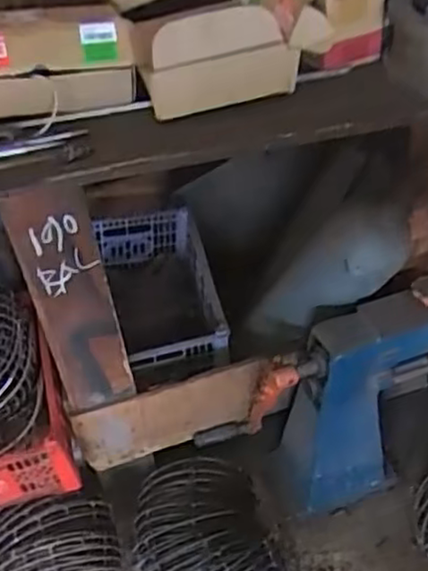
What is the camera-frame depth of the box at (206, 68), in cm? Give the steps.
Opposite edges: (144, 84), (298, 50)
Physical span parallel to the image plane ≈ 23.1 cm
Span in the image = √((298 − 144)² + (84 − 50)²) = 158 px
Focal length ≈ 690 px
Distance = focal length × physical span / span in the image = 690 × 23.1 / 158 = 100.9 cm
